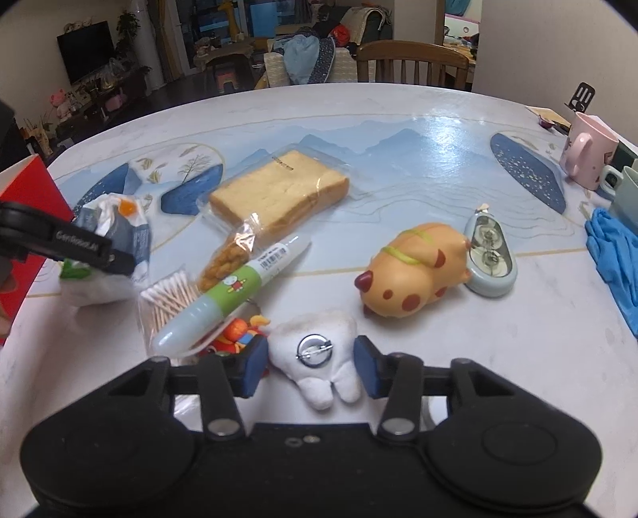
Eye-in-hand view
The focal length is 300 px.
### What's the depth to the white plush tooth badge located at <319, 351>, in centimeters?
The white plush tooth badge located at <319, 351> lies at roughly 14 cm from the camera.

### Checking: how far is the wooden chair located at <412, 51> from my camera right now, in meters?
The distance between the lens and the wooden chair located at <412, 51> is 0.81 m.

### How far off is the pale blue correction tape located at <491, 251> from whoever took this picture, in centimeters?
In this image, the depth of the pale blue correction tape located at <491, 251> is roughly 20 cm.

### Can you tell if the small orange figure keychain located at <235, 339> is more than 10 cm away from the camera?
yes

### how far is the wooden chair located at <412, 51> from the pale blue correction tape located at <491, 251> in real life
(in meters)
The Euclidean distance from the pale blue correction tape located at <491, 251> to the wooden chair located at <412, 51> measures 1.02 m.

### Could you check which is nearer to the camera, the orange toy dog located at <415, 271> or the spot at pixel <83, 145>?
Comparing the orange toy dog located at <415, 271> with the spot at pixel <83, 145>, the nearer to the camera is the orange toy dog located at <415, 271>.

